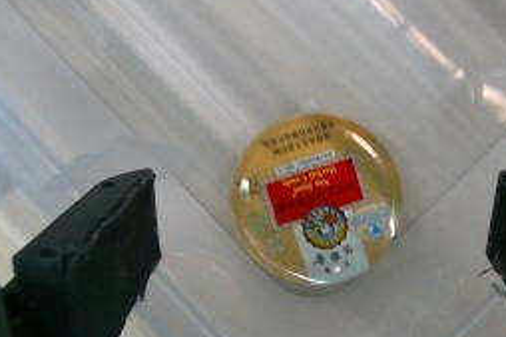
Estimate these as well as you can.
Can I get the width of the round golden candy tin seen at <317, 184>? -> 0.07 meters
